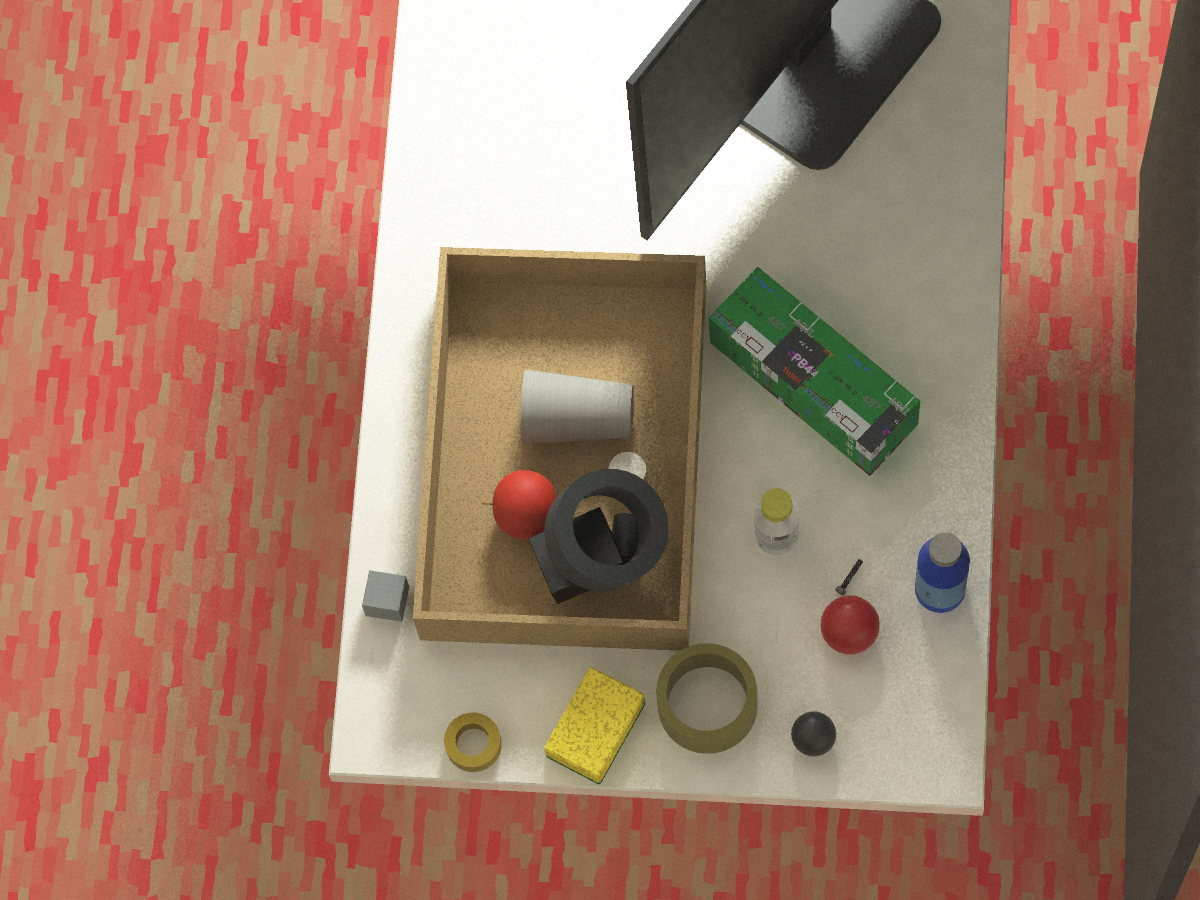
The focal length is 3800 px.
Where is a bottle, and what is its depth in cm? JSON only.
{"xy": [942, 573], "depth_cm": 356.6}
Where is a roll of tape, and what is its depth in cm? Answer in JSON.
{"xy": [642, 512], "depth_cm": 362.0}
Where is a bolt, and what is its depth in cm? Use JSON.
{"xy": [848, 578], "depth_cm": 367.3}
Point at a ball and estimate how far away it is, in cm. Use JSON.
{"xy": [813, 733], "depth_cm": 358.7}
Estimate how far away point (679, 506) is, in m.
3.71
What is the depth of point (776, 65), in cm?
373.2
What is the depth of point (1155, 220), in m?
4.28
